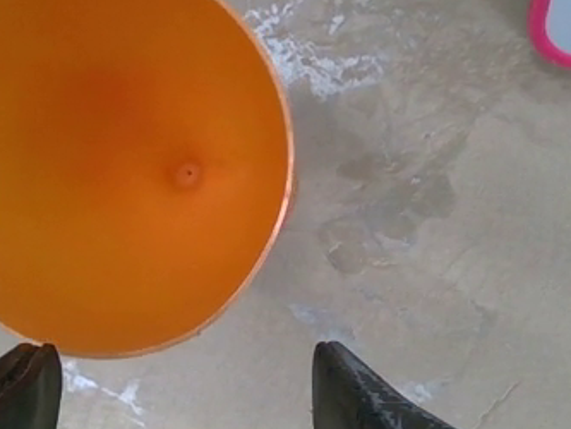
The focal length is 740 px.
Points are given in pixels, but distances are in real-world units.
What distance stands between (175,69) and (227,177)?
0.052 meters

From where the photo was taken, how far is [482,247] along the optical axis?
30.8cm

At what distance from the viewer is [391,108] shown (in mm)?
309

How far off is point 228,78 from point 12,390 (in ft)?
0.329

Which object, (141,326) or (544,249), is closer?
(141,326)

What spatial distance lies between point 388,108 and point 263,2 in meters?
0.069

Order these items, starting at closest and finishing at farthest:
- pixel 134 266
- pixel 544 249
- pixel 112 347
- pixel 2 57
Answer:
pixel 112 347
pixel 2 57
pixel 134 266
pixel 544 249

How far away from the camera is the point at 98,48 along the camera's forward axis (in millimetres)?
187

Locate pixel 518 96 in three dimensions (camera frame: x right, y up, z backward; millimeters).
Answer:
(93, 47, -307)

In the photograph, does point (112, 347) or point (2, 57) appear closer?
point (112, 347)

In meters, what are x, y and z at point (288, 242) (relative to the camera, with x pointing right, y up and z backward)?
(0.001, -0.012, -0.312)

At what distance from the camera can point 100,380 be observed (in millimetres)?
316

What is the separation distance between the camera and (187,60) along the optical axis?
19.1 cm

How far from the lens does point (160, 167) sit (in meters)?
0.254

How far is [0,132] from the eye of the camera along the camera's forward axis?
17.9 cm

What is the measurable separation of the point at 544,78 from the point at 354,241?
0.100 metres

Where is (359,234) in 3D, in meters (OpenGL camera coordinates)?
(0.030, -0.008, -0.310)

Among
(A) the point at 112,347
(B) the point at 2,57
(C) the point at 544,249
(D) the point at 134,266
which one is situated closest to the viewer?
(A) the point at 112,347

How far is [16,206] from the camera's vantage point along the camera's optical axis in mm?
182

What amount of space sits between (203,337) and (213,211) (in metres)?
0.094

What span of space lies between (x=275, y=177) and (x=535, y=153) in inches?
6.94

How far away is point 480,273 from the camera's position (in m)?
0.309

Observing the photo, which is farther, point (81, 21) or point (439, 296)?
point (439, 296)
